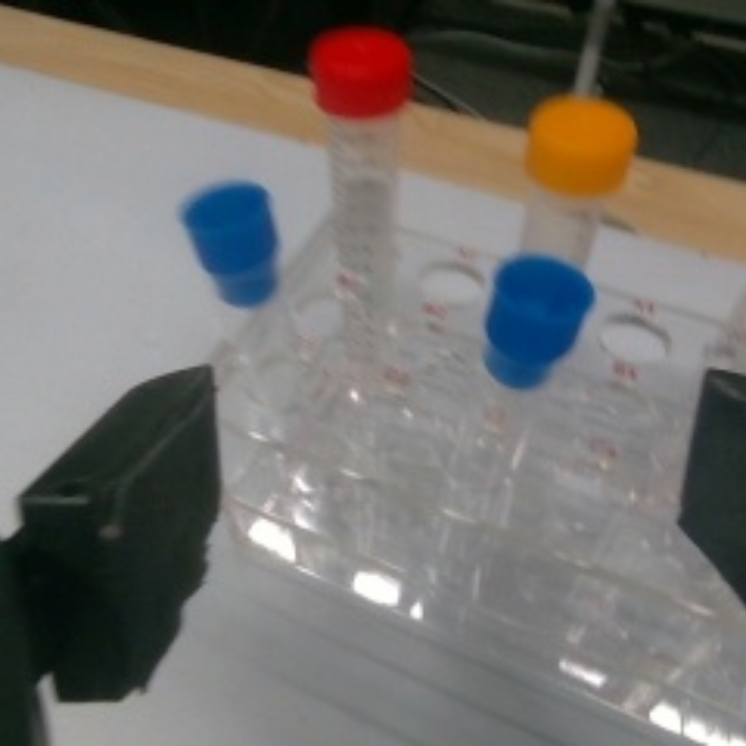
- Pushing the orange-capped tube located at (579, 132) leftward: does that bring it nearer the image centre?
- yes
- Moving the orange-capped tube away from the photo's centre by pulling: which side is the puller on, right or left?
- right
